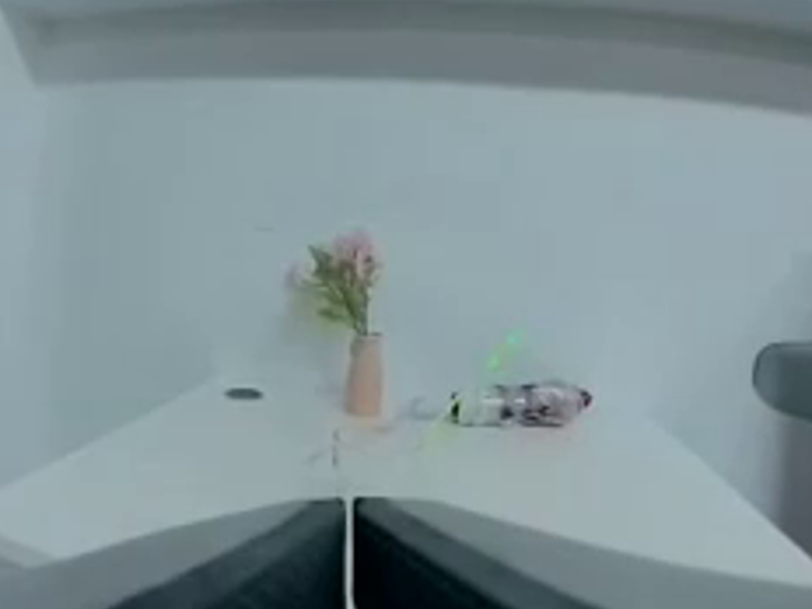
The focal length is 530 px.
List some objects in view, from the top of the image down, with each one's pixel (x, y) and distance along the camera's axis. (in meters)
1. pink flower vase: [365, 369]; 0.804 m
2. clear plastic bottle: [540, 404]; 0.781 m

